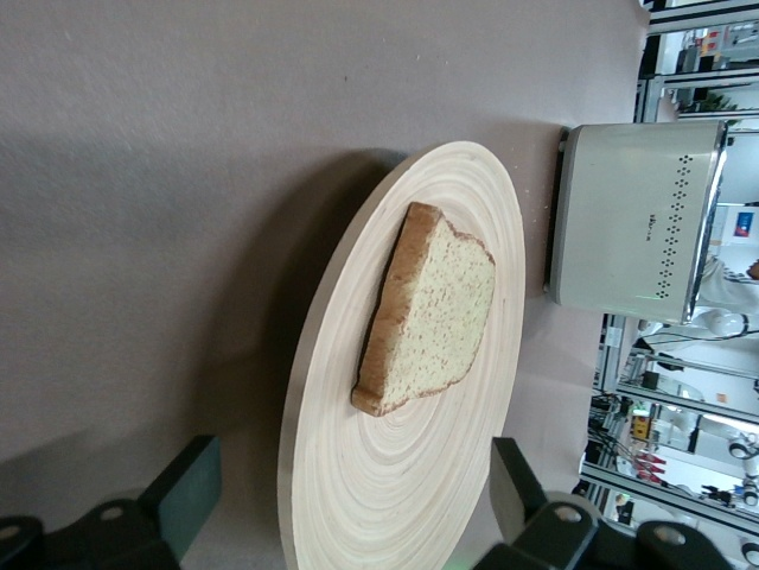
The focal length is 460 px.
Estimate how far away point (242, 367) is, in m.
0.21
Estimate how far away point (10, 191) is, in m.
0.13
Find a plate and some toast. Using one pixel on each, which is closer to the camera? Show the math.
Plate: pixel (391, 475), depth: about 30.4 cm
Toast: pixel (427, 315), depth: about 27.0 cm
Comparison: 27.0 < 30.4
Closer to the camera: toast
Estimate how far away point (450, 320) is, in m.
0.30
